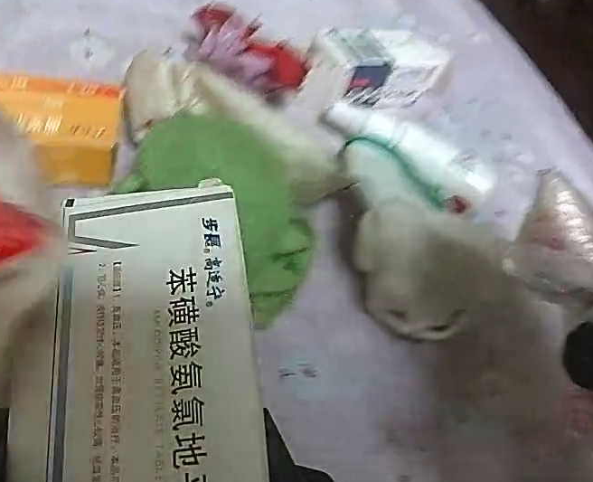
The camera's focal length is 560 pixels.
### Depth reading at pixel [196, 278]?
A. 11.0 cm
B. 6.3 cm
A

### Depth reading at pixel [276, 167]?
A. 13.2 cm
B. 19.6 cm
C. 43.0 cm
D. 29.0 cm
B

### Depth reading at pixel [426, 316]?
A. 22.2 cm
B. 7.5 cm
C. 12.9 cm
A

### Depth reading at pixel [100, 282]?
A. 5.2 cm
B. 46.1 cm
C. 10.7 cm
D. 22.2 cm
C

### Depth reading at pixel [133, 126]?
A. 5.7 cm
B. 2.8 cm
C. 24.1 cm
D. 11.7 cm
C

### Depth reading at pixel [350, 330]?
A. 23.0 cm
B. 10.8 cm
A

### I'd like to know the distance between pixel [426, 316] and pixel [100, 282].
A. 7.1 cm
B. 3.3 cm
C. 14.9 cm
C

